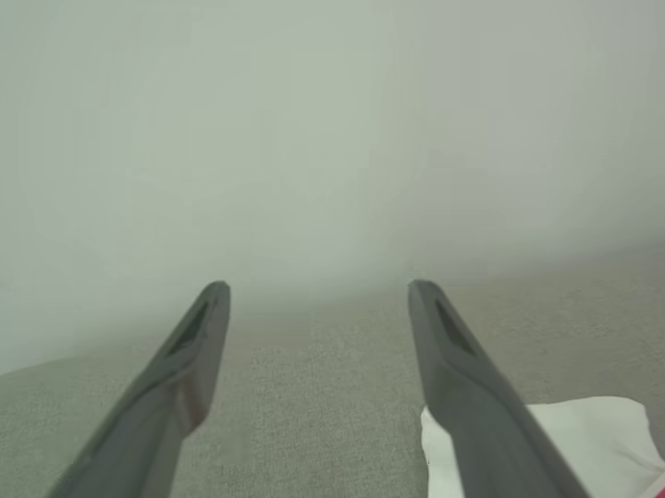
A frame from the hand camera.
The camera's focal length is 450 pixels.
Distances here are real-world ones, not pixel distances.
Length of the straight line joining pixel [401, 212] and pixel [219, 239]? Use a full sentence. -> The segment joining pixel [401, 212] and pixel [219, 239] has a length of 20.8 cm.
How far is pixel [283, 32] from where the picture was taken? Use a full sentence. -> The distance from the camera to pixel [283, 32] is 41.7 cm.
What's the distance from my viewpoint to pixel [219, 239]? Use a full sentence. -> In this image, the depth of pixel [219, 239] is roughly 49.5 cm.
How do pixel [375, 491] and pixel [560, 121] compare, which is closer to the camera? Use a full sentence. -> Out of pixel [375, 491] and pixel [560, 121], closest to the camera is pixel [375, 491].
